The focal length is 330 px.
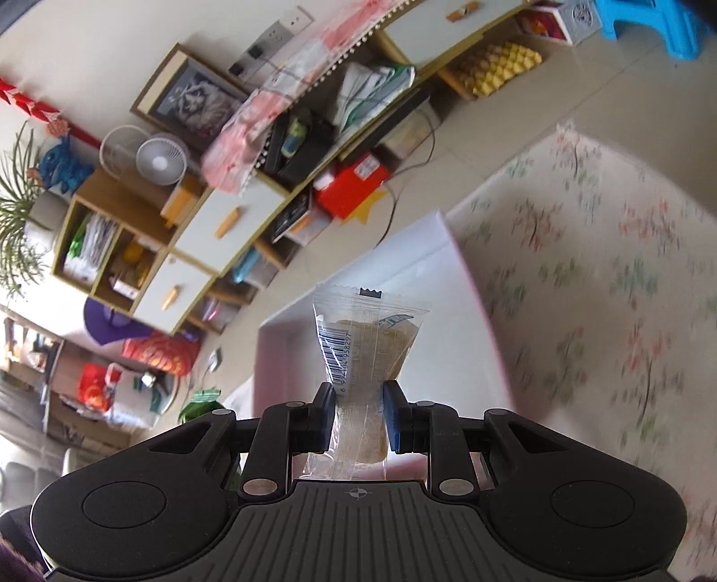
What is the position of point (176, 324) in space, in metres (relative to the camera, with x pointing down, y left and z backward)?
(0.062, 0.734, -1.199)

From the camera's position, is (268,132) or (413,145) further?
(413,145)

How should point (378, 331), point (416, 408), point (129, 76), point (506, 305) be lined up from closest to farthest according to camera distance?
point (416, 408) → point (378, 331) → point (506, 305) → point (129, 76)

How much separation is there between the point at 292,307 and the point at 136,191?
939mm

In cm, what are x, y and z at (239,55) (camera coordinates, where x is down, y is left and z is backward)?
(-82.4, 39.2, -80.4)

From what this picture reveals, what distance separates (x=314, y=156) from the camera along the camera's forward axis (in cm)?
87.4

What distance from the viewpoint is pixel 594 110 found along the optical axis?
575 millimetres

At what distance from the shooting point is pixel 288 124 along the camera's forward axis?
0.792m

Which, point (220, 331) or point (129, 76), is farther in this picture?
point (220, 331)

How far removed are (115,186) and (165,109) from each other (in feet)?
1.031

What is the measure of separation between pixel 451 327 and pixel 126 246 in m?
1.300

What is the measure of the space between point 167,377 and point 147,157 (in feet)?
3.767

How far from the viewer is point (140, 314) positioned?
1109mm

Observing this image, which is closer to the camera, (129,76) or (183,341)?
(129,76)

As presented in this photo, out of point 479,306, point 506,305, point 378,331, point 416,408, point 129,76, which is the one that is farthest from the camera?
point 129,76

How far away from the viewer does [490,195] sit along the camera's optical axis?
0.301 meters

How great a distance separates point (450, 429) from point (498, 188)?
0.946ft

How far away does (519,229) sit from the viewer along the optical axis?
0.265 metres

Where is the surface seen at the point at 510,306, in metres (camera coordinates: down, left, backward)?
(-0.002, -0.119, -0.246)

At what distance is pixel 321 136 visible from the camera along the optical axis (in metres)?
0.853

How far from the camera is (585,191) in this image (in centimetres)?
23.0

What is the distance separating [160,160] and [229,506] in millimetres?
1125

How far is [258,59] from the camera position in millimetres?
819
